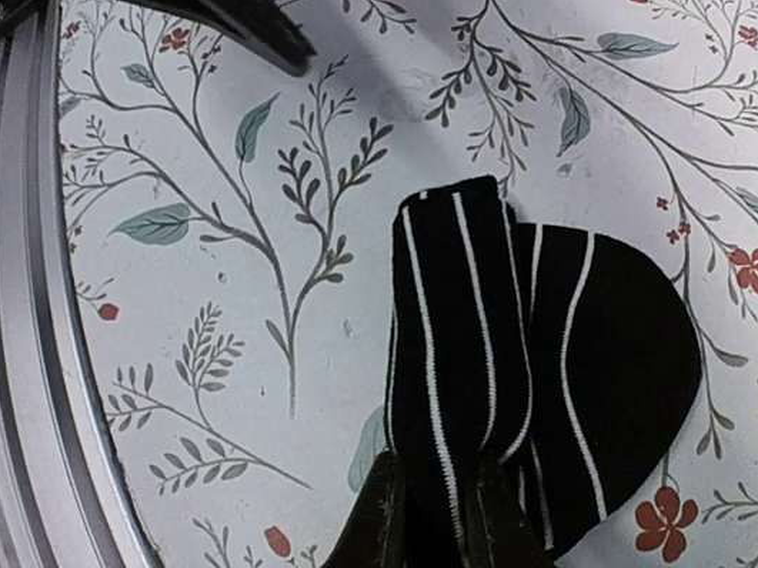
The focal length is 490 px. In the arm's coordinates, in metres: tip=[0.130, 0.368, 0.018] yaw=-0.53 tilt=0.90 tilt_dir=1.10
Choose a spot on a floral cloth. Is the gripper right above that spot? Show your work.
Floral cloth: at (667, 90)
Going straight down, the gripper lands at: (440, 468)
Offset right in the image: about 0.080 m
Offset up in the image: about 0.109 m
Image right, in the arm's axes = (cos(yaw), sin(yaw)) = (cos(-0.53), sin(-0.53)) = (0.863, -0.506)
Image up, in the arm's axes = (-sin(yaw), cos(yaw)) = (0.506, 0.863)
Move = offset right * image right + offset up * image up = 0.080 * (0.863, -0.506) + 0.109 * (0.506, 0.863) = (0.124, 0.054) m
Goal = tip + move = (0.130, 0.368) + (0.124, 0.054) = (0.254, 0.422) m
Distance to move = sqrt(0.124^2 + 0.054^2) = 0.135 m
Lined up (within 0.02 m)? 0.135 >= 0.02, so no
